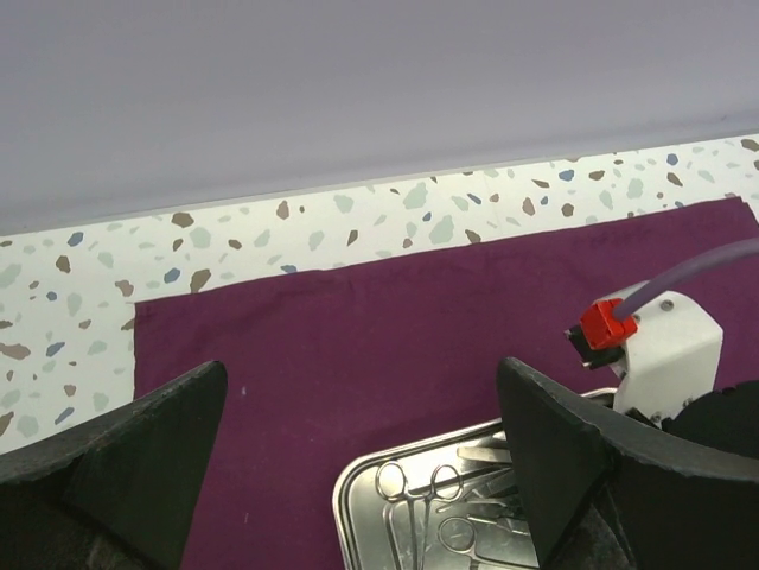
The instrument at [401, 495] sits 24.1 centimeters from the gripper's fingertips.
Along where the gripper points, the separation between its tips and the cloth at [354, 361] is 13.2 centimeters.
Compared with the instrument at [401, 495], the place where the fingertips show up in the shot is higher.
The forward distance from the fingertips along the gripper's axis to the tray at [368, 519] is 2.0 centimeters.
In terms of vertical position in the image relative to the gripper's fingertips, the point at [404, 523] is further down.
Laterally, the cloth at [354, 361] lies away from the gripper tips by 1.9 centimeters to the left.
